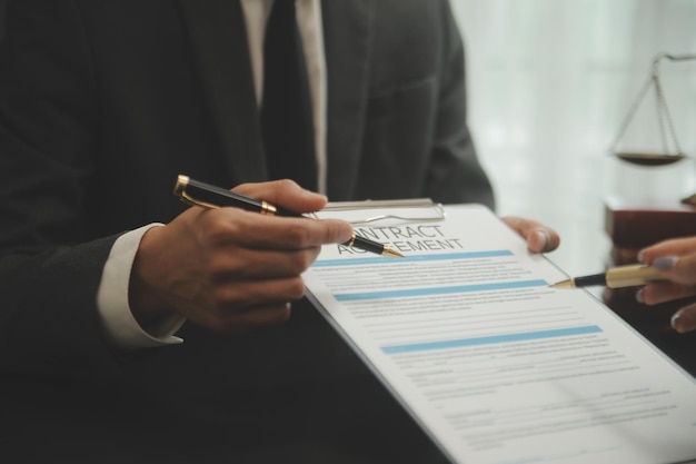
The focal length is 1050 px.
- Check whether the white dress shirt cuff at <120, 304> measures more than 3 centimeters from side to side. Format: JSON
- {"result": true}
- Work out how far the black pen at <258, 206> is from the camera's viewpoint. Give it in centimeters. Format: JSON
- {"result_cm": 59.2}
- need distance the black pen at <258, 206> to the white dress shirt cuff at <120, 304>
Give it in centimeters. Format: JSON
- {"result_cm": 9.8}
